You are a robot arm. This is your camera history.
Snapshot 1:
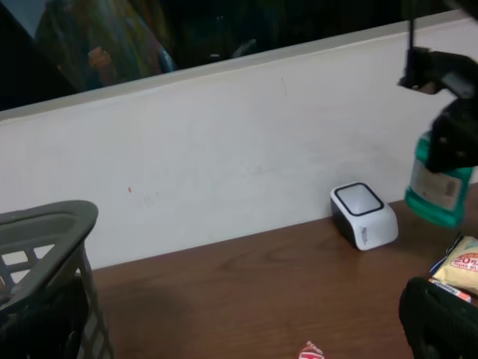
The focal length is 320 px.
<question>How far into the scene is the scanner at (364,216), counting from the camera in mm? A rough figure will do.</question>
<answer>586 mm.</answer>
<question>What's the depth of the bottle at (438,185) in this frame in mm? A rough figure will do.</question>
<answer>379 mm.</answer>
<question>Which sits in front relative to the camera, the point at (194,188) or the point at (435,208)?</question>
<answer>The point at (435,208).</answer>
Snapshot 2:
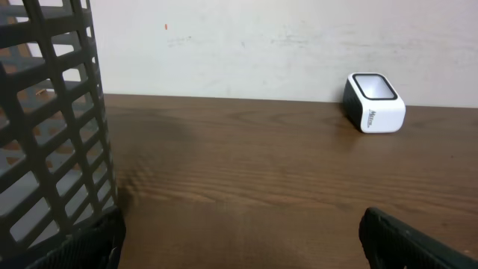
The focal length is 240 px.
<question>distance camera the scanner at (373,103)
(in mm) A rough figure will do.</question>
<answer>457 mm.</answer>
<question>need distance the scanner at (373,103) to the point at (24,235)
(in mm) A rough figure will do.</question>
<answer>510 mm.</answer>
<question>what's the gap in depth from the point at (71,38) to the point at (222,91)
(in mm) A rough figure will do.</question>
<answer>449 mm.</answer>
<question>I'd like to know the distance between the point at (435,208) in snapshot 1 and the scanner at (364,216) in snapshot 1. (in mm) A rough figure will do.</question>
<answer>192 mm.</answer>
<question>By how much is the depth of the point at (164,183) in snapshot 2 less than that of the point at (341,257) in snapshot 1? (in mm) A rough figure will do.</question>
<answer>243 mm.</answer>
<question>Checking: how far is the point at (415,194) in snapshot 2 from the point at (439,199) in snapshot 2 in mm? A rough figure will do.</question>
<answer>28 mm.</answer>
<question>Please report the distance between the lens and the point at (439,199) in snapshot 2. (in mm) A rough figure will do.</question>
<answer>330 mm.</answer>
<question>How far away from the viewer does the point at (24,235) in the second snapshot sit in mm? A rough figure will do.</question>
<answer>156 mm.</answer>
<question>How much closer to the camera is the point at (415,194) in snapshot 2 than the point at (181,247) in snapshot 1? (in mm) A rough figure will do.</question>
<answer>388 mm.</answer>
